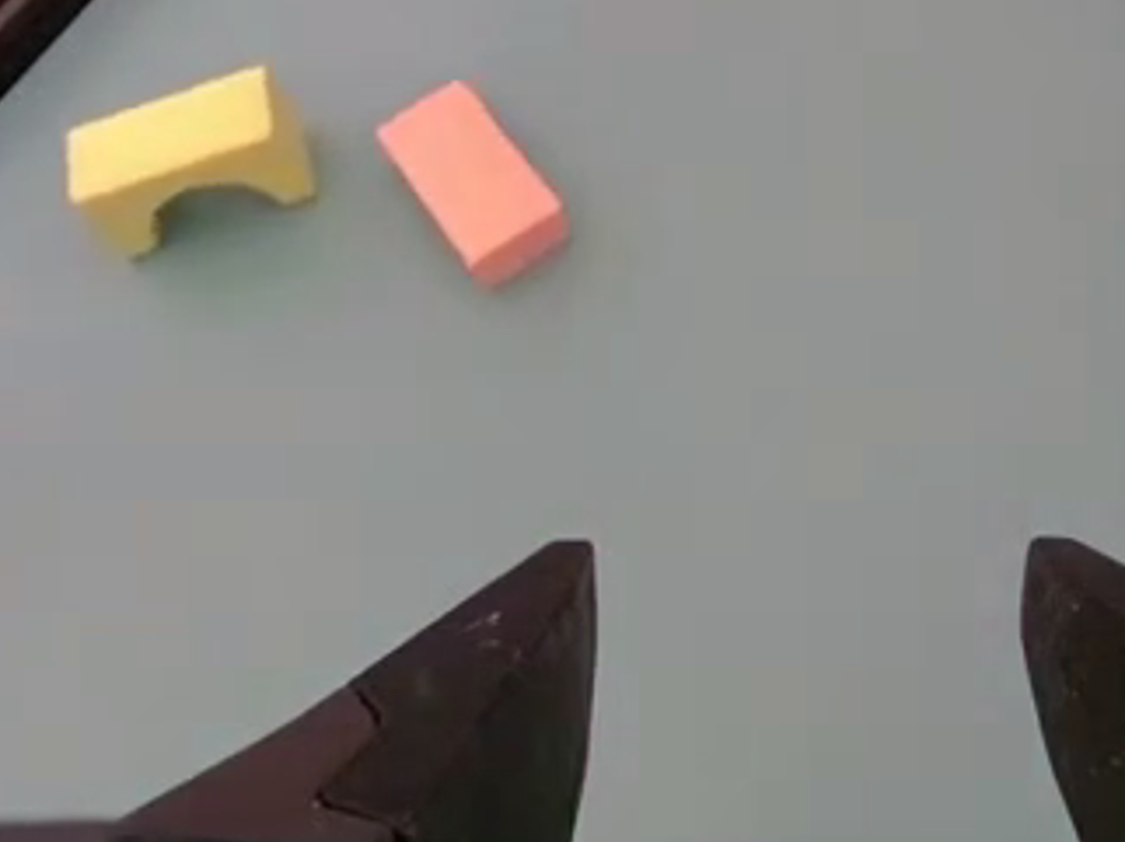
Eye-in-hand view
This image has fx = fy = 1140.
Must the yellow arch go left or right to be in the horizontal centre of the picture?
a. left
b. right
b
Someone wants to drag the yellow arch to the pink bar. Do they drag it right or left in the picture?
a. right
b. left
a
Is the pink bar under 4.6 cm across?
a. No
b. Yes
b
